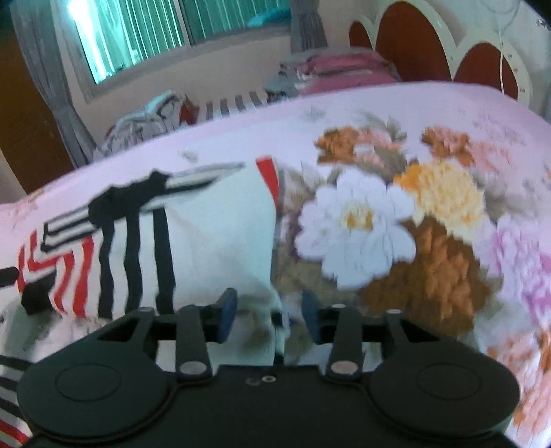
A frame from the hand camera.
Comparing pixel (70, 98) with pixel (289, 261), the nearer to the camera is pixel (289, 261).
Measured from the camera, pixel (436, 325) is 0.155 m away.
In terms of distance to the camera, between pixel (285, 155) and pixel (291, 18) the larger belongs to pixel (291, 18).
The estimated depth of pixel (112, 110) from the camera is 1.495 m.
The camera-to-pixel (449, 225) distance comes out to 0.210 m.
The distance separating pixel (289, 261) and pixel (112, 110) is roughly 2.002 m.
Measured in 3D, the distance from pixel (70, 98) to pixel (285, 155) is 2.047 m.
